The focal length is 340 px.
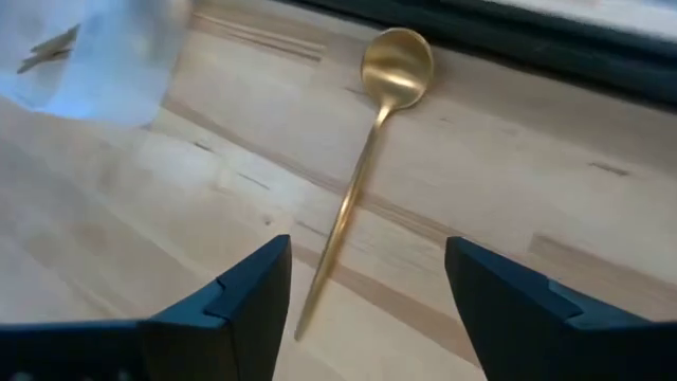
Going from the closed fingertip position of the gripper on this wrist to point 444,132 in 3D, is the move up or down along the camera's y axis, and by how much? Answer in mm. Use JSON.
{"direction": "up", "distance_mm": 49}

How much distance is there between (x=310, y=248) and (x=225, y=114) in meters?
0.11

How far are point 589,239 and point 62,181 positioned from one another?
36.7 cm

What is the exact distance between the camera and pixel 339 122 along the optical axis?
0.663 ft

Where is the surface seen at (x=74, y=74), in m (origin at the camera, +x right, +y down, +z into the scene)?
(-0.152, -0.065, 0.190)

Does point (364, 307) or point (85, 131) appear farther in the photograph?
point (85, 131)

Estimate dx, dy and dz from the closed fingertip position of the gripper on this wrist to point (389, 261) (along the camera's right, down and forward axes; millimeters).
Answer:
(13, 19, 75)

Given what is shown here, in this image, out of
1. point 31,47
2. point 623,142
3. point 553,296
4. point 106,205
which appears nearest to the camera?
point 553,296

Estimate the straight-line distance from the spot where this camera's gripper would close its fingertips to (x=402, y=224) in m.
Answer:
0.08

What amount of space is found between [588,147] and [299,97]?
0.511ft

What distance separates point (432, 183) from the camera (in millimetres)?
181

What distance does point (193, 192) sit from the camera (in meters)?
0.23

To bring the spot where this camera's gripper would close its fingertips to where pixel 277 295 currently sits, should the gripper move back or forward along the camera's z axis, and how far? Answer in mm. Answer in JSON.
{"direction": "back", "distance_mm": 23}

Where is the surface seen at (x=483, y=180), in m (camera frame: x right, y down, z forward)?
(0.069, -0.005, 0.172)

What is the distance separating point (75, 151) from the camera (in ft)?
0.91

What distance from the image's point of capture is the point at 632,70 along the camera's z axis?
0.473 feet

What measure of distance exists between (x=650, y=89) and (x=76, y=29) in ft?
1.30

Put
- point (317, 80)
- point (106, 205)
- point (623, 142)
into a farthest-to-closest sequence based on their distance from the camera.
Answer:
point (106, 205)
point (317, 80)
point (623, 142)

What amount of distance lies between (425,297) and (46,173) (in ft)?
1.06

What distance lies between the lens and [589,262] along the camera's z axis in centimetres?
15.4

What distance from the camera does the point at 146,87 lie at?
23.5cm

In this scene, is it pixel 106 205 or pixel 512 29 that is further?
pixel 106 205

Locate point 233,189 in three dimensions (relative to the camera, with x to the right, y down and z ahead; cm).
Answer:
(-7.3, -0.1, 22.3)

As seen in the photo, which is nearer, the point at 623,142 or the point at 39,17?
the point at 623,142

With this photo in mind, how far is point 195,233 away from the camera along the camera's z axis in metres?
0.23

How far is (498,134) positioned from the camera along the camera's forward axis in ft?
0.56

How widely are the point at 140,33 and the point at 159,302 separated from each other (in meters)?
0.18
